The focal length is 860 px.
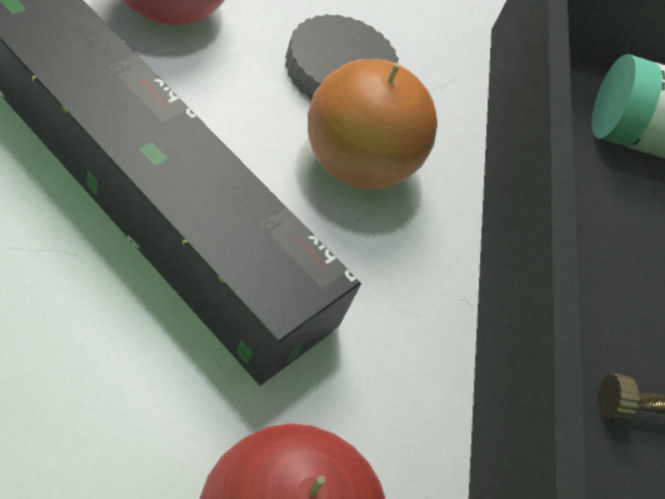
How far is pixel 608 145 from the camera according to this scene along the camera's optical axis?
1.555ft

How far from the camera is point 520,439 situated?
0.989 ft

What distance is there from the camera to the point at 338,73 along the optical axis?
38.7cm

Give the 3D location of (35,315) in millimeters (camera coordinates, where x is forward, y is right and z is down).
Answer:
(334, -115, 26)

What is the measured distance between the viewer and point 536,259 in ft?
1.093

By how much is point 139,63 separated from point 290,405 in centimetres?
16.1

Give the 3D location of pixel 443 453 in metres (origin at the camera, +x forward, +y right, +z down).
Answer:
(0.345, 0.044, 0.081)

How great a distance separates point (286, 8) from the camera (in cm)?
47.6

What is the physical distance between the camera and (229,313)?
0.329 m

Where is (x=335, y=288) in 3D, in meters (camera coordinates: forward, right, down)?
(0.332, 0.001, 0.015)

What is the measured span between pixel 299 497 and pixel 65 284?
5.61 inches

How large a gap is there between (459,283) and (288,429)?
143 mm

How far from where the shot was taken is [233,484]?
0.265m

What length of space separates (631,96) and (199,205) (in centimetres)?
23.6

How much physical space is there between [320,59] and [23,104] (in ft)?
0.484

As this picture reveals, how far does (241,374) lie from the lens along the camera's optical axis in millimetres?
343

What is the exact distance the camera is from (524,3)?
1.490 feet

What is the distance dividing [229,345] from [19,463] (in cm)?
8.7
